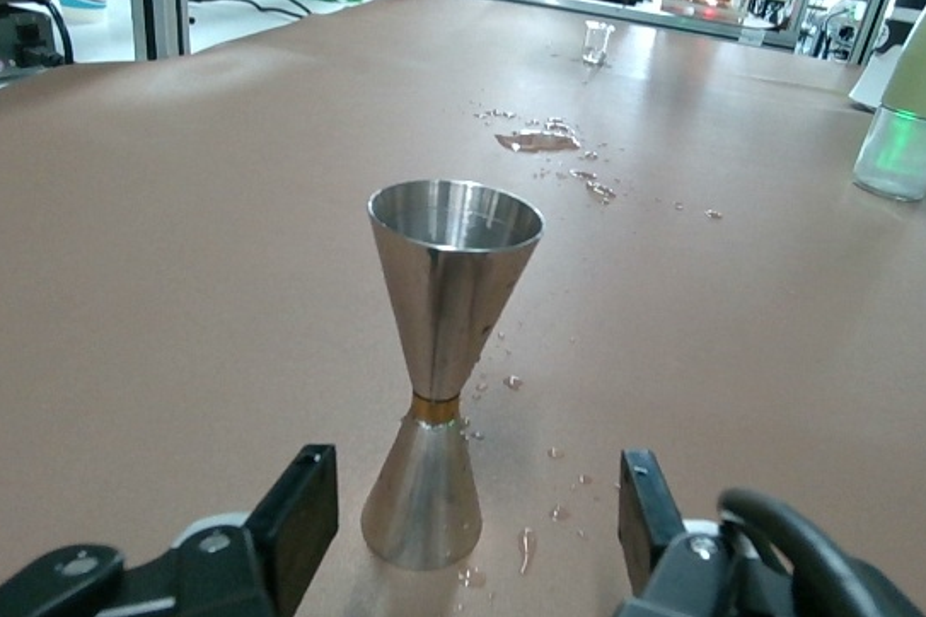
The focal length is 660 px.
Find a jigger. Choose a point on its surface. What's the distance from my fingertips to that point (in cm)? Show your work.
Where the fingertips would meet: pixel (476, 495), depth ~ 16.4 cm
Jigger: pixel (437, 358), depth ~ 18.1 cm
Forward = object depth - fingertip depth = 18.1 - 16.4 = 1.7 cm
Right of the fingertips ~ -1.2 cm
Down from the fingertips ~ -3.1 cm
Total distance = sqrt(forward**2 + right**2 + down**2) = sqrt(1.7**2 + (-1.2)**2 + (-3.1)**2) = 3.7 cm
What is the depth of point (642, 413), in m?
0.30
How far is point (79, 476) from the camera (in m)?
0.22
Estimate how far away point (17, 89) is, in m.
0.55
